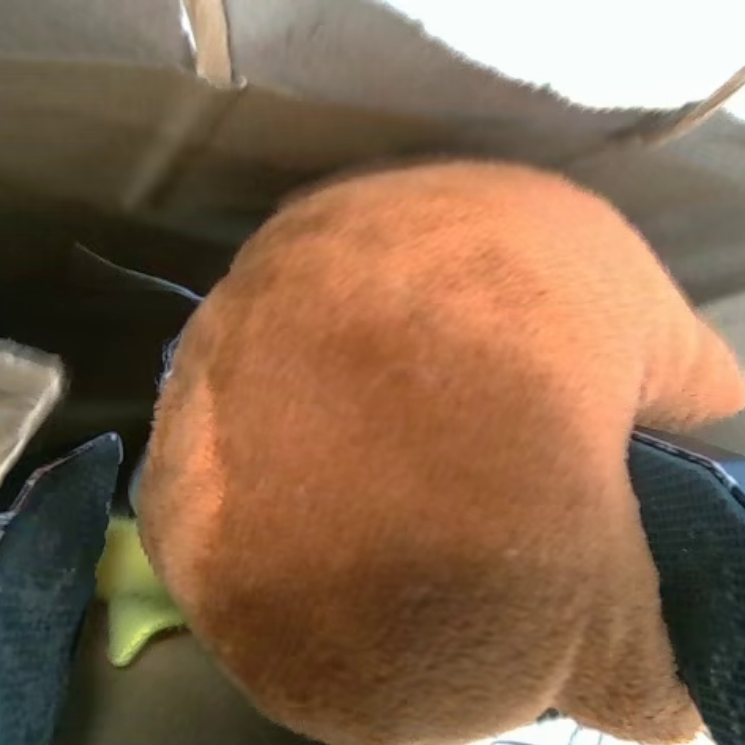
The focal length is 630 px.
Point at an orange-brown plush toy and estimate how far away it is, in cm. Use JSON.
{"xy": [389, 512], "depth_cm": 7.1}
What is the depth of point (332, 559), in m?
0.075
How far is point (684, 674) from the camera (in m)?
0.080
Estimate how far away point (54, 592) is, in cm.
7.6
